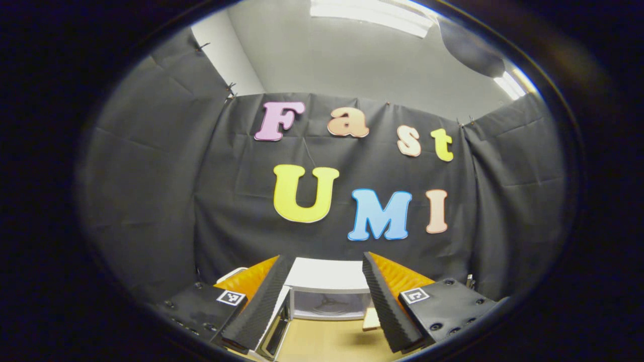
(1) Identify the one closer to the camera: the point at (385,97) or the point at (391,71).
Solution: the point at (391,71)
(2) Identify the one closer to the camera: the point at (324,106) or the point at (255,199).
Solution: the point at (255,199)
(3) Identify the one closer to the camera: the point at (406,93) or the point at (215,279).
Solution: the point at (215,279)
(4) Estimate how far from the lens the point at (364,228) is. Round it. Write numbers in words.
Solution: thirty-two inches
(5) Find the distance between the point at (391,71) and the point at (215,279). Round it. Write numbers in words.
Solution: one hundred twenty-two inches
